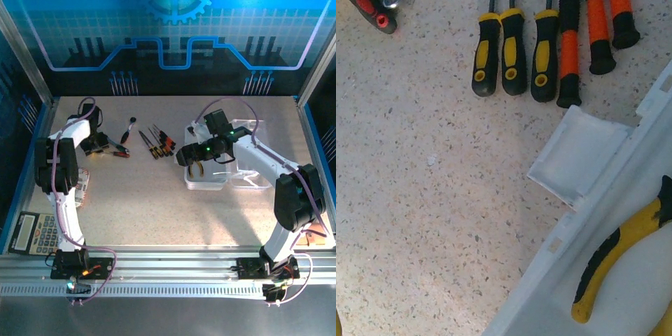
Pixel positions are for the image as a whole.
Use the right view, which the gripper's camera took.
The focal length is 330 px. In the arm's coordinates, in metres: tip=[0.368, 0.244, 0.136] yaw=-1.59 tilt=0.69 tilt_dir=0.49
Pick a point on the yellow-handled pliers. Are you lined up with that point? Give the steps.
Yellow-handled pliers: pixel (637, 228)
Going straight down, the gripper lands at: (549, 289)
Offset right in the image ≈ 0.039 m
Offset up in the image ≈ 0.028 m
Image right, in the arm's axes = (cos(yaw), sin(yaw)) = (cos(-1.59), sin(-1.59)) = (-0.019, -1.000)
Image up, in the arm's axes = (-sin(yaw), cos(yaw)) = (1.000, -0.019)
Move = offset right · image right + offset up · image up = 0.039 · (-0.019, -1.000) + 0.028 · (1.000, -0.019) = (0.027, -0.040) m
Target = tip + move = (0.368, 0.244) + (0.027, -0.040) = (0.395, 0.204) m
Distance to move = √(0.027² + (-0.040)²) = 0.048 m
Lined up (within 0.02 m)? 0.048 ≥ 0.02, so no
